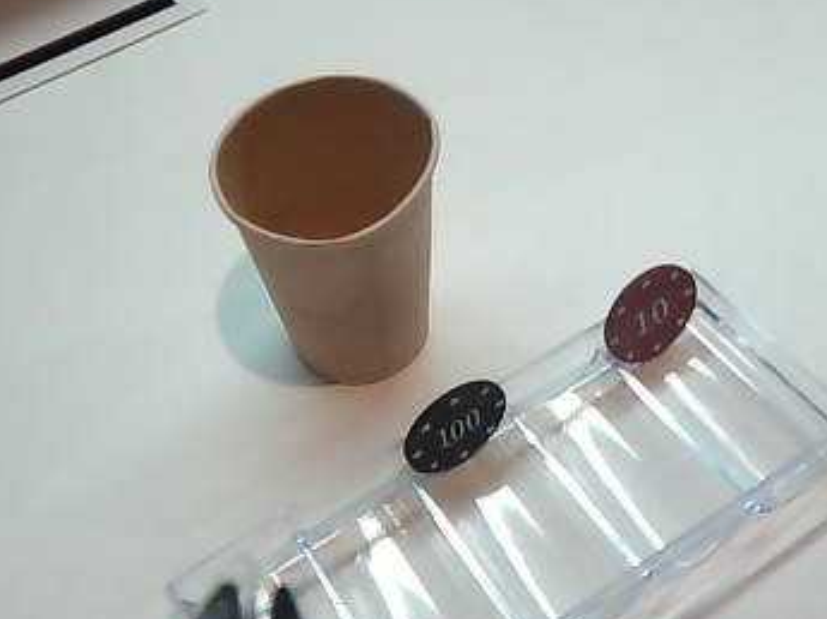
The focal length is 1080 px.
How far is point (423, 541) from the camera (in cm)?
34.8
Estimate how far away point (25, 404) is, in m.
0.404
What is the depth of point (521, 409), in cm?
37.6
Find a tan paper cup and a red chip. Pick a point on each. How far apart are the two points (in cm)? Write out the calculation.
Tan paper cup: at (327, 161), depth ~ 38.8 cm
Red chip: at (653, 310), depth ~ 37.1 cm
Gap in the image plane ~ 12.3 cm
Depth gap = 38.8 - 37.1 = 1.7 cm
Straight-line distance = sqrt(gap in the image plane**2 + depth gap**2) = sqrt(12.3**2 + 1.7**2) = 12.4 cm
